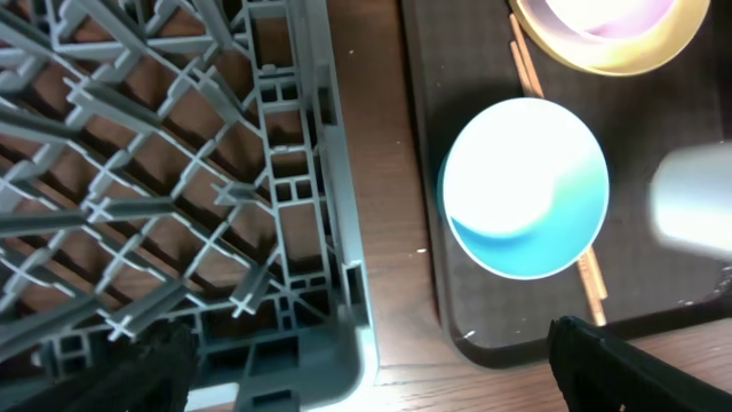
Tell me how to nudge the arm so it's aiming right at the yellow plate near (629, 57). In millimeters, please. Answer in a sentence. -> I'd say 212 millimeters right and 50 millimeters up.
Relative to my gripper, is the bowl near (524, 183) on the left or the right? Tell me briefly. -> Right, I think.
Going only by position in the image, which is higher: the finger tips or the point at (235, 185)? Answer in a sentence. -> The point at (235, 185) is higher in the image.
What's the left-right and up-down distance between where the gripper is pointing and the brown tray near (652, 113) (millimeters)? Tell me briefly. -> Approximately 243 millimeters right and 6 millimeters up.
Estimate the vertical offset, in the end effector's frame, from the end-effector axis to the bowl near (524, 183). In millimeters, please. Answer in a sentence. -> It's 39 millimeters down.
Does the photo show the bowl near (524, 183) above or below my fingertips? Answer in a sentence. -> In the photo, the bowl near (524, 183) is above the fingertips.
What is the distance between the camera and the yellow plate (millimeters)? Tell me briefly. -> Around 298 millimeters.
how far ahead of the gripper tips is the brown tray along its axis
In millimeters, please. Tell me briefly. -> 247 millimeters or so.
